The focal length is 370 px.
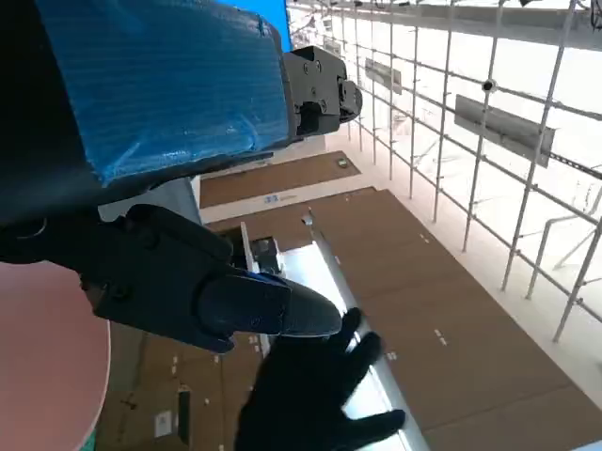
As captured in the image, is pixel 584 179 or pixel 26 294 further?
pixel 584 179

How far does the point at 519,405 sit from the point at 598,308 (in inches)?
40.98

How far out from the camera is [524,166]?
3.264 metres

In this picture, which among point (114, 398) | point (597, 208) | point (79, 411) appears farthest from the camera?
point (597, 208)

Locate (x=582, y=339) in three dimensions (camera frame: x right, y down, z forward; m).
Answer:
(2.103, 0.832, 2.715)

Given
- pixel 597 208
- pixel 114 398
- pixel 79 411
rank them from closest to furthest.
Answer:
pixel 79 411 → pixel 114 398 → pixel 597 208

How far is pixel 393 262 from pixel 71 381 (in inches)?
129.51

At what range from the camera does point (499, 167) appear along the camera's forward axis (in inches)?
137.30

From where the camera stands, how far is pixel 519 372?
8.123ft

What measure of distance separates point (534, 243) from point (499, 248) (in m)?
0.334

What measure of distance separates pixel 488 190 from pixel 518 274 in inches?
35.59

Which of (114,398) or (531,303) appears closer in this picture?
(114,398)

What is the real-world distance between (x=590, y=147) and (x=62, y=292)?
11.182 ft

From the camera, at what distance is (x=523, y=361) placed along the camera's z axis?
100.19 inches

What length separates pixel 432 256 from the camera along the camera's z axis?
3.441m

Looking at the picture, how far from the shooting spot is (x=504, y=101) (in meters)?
3.344

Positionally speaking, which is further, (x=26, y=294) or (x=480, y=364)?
(x=480, y=364)

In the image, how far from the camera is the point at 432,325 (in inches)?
110.95

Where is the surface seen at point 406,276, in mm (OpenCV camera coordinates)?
(943, 431, 3252)

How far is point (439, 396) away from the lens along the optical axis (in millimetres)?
2385

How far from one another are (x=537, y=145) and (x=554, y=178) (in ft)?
1.021

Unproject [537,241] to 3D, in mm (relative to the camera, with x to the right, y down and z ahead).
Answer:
(2105, 116, 3238)

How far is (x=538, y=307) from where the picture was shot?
296.8 centimetres
